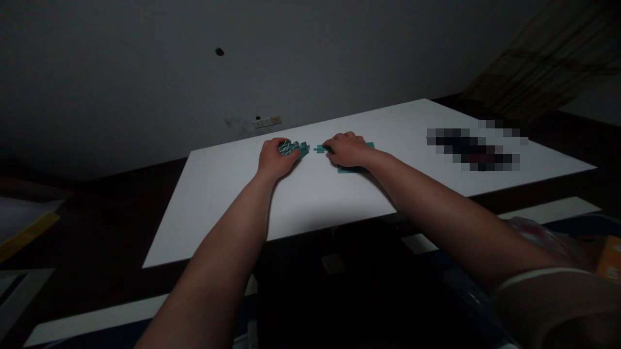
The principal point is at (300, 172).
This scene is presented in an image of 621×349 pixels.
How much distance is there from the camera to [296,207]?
1.055 ft

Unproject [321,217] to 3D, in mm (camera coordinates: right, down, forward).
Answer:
(41, 119, 298)

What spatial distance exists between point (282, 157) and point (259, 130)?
3.484ft

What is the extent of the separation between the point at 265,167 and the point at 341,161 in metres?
0.173

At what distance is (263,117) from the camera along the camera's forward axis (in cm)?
121.7

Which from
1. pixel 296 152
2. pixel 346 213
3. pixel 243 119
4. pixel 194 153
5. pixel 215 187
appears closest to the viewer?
pixel 346 213

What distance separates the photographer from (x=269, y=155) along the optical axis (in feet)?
1.143

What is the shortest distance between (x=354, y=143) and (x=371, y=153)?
0.047 meters

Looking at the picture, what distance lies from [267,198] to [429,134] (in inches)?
18.11

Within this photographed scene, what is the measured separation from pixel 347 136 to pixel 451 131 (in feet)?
0.799

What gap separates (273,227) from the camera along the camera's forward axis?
302 mm

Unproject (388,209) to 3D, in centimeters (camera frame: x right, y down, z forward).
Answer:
(16.9, 9.6, 29.0)

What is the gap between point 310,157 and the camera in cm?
41.6

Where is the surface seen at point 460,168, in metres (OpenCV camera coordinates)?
(0.371, -0.012, 0.347)

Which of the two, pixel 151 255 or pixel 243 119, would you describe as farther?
pixel 243 119

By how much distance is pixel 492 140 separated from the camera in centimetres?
31.7

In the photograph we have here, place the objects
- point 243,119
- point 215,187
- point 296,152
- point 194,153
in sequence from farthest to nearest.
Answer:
1. point 243,119
2. point 194,153
3. point 215,187
4. point 296,152

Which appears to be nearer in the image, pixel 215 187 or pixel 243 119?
pixel 215 187

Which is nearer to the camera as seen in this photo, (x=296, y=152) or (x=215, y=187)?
(x=296, y=152)

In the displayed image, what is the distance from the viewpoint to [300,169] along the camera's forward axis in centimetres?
39.3

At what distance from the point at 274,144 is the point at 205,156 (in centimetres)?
30.6

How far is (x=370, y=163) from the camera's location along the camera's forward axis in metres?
0.289

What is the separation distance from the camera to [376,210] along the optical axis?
0.293m
